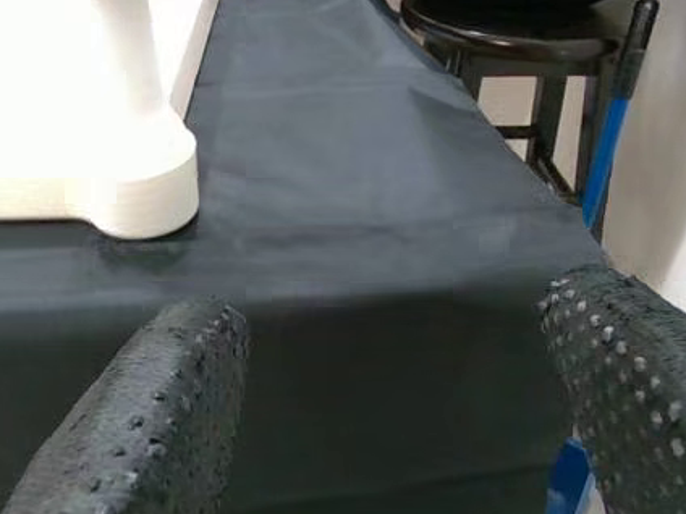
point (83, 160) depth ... 335 millimetres
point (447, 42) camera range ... 634 millimetres
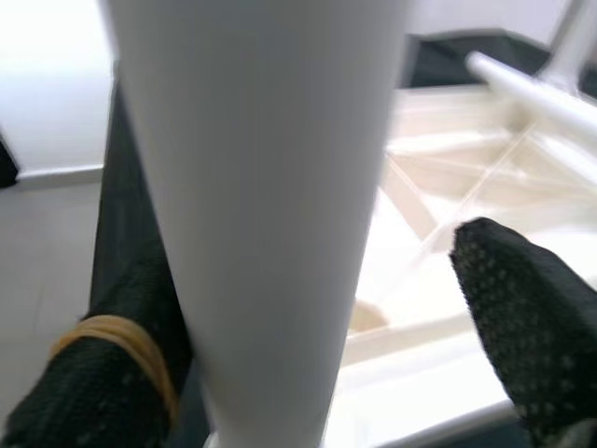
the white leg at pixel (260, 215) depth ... 55 millimetres
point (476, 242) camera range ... 84 millimetres
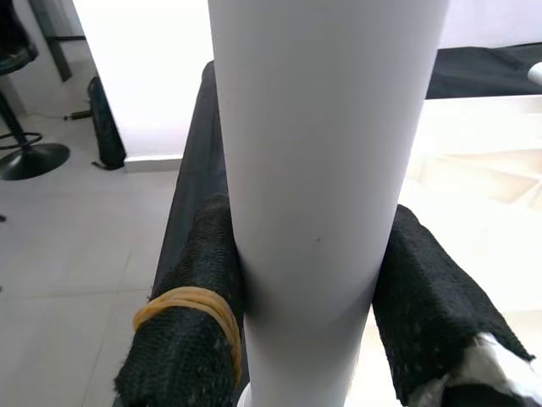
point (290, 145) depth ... 55 millimetres
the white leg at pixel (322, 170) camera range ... 55 millimetres
